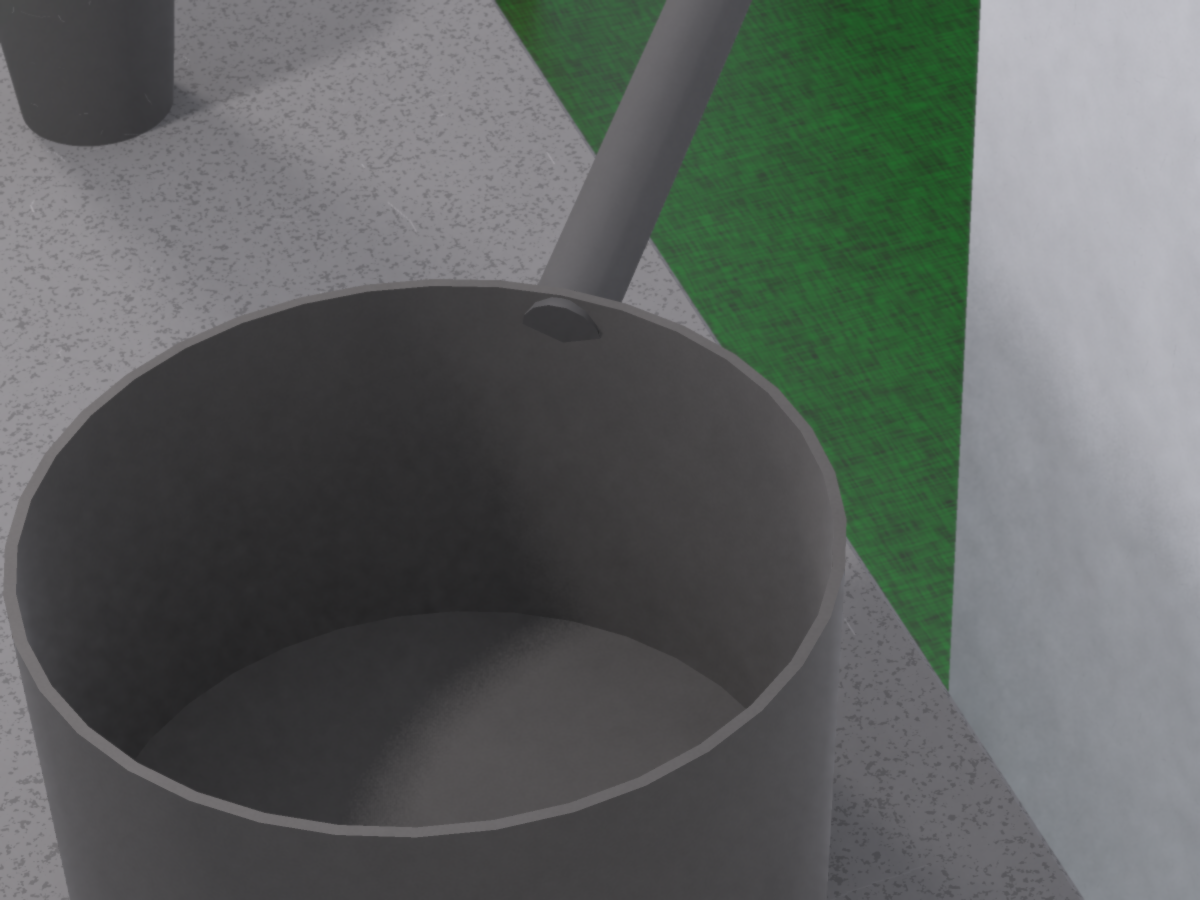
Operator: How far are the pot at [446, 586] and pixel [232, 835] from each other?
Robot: 211 mm
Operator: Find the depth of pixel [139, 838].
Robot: 803 mm
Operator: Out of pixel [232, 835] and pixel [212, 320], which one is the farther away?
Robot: pixel [212, 320]
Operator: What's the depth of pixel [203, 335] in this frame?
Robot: 908 mm
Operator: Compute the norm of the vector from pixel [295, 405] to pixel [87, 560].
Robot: 72 mm
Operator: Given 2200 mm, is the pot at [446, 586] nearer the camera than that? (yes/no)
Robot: yes
